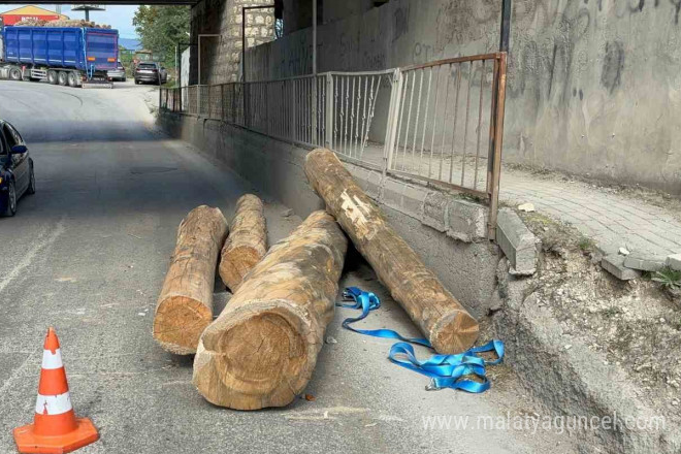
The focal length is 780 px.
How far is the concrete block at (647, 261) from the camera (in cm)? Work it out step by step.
Endpoints: (624, 259), (665, 265)
True span: about 23.4 cm
Span in the image = sqrt((665 - 624)^2 + (265 - 259)^2) = 41 px
Distance = focal length * true span / span in the image = 780 * 23.4 / 41 = 445.2 cm
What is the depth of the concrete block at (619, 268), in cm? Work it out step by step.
Endpoints: (603, 255), (634, 279)
True span: about 22.5 cm
Span in the image = sqrt((634 - 603)^2 + (279 - 255)^2) = 39 px
Distance = focal length * true span / span in the image = 780 * 22.5 / 39 = 450.0 cm
